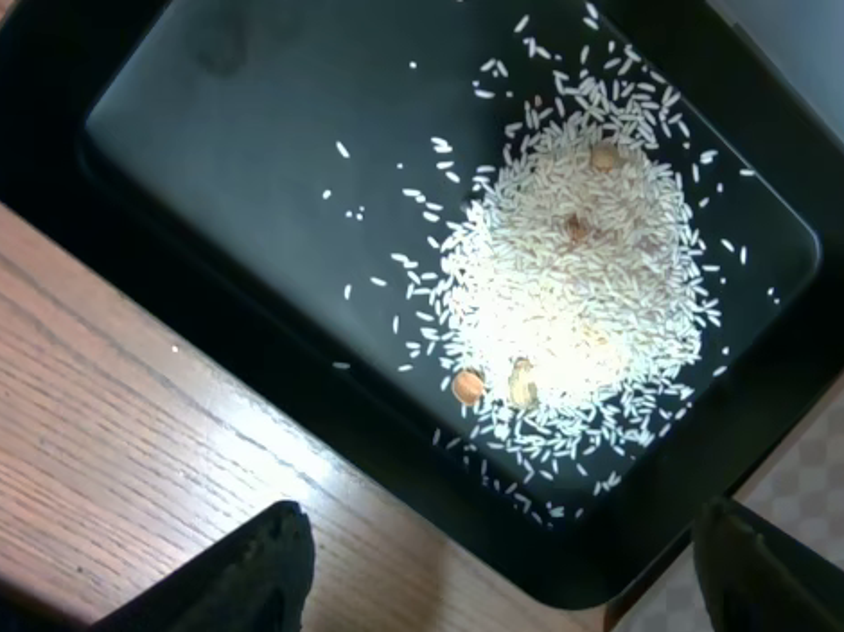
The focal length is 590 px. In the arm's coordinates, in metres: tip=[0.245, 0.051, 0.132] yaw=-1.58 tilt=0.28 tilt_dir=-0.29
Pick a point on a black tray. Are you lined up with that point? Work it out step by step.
Black tray: at (173, 178)
Going straight down, the gripper lands at: (468, 342)
Error right in the picture ≈ -0.110 m
Error up in the picture ≈ 0.062 m
Picture right, in the arm's axes = (cos(yaw), sin(yaw)) = (cos(-1.58), sin(-1.58)) = (-0.009, -1.000)
Picture up, in the arm's axes = (-sin(yaw), cos(yaw)) = (1.000, -0.009)
Move = error right × picture right + error up × picture up = -0.110 × (-0.009, -1.000) + 0.062 × (1.000, -0.009) = (0.063, 0.109) m
Target = tip + move = (0.245, 0.051) + (0.063, 0.109) = (0.308, 0.160) m
Distance to move = √(0.063² + 0.109²) = 0.126 m
Lined up (within 0.02 m)? 0.126 ≥ 0.02, so no
